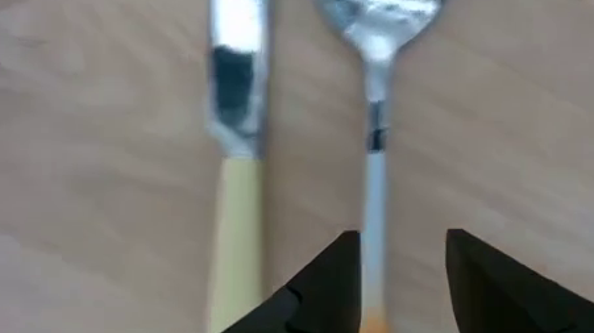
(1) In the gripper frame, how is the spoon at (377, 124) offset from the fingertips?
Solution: left 0.5 centimetres, up 2.3 centimetres, forward 3.2 centimetres
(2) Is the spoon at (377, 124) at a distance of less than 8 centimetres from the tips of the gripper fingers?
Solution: yes
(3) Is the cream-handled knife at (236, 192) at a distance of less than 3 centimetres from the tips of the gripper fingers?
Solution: no
